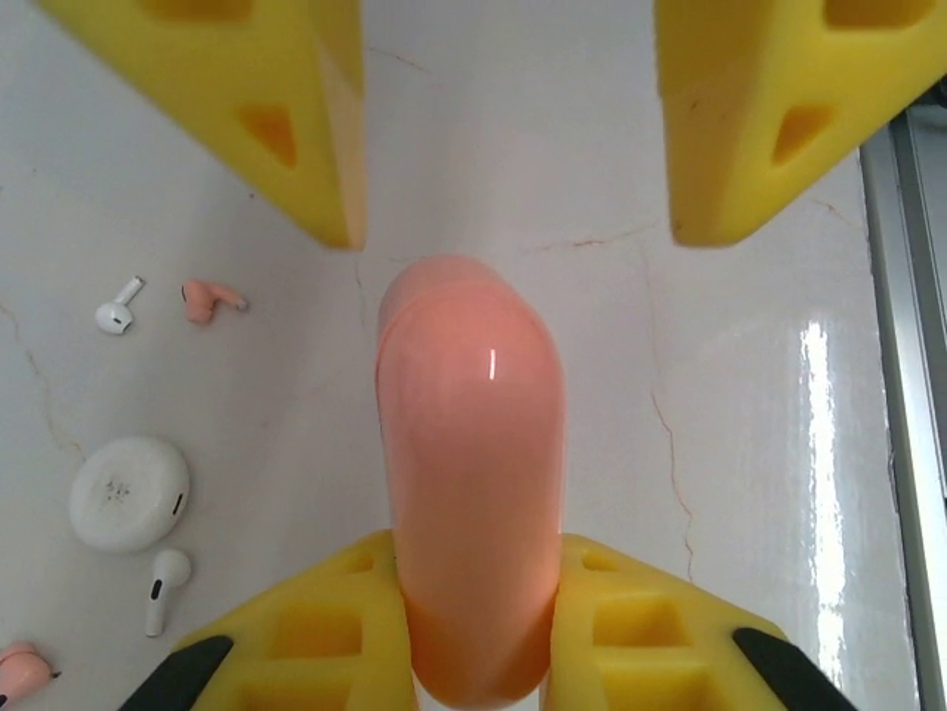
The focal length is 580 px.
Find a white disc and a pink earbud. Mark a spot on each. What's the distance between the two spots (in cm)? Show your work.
White disc: at (133, 485), depth ≈ 23.8 cm
Pink earbud: at (201, 295), depth ≈ 28.2 cm
Difference in the image plane ≈ 8.3 cm
Depth difference = 28.2 - 23.8 = 4.4 cm
Straight-line distance = √(difference in the image plane² + depth difference²) = √(8.3² + 4.4²) = 9.4 cm
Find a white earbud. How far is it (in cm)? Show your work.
Pixel: (172, 566)
Edges: (163, 629), (175, 550)
Span in the image = √((175 - 163)² + (629 - 550)²) = 80 px
Actual span ≈ 3.2 cm
Distance = focal length × actual span / span in the image = 580 × 3.2 / 80 = 23.2 cm
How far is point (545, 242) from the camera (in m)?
0.272
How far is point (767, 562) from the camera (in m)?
0.205
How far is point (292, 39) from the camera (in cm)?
5.1
